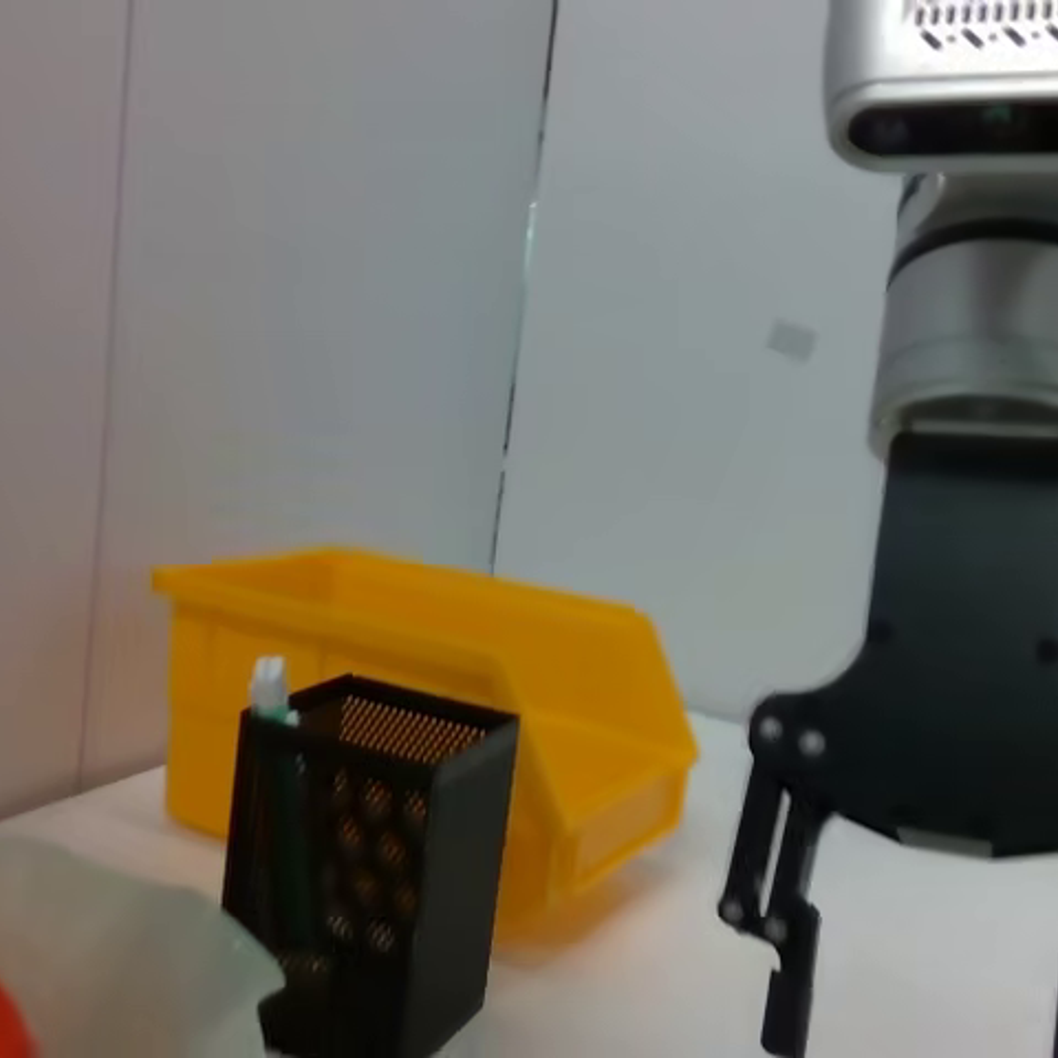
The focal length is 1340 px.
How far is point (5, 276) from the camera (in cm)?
57.1
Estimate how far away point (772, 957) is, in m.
0.56
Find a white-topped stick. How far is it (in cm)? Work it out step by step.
Position in the image: (267, 695)
Edge pixels: (267, 657), (267, 715)
Apparent span = 715 − 657 = 58 px
True span ≈ 1.8 cm
Depth = focal length × true span / apparent span = 1340 × 1.8 / 58 = 41.6 cm
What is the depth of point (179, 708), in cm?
60.5
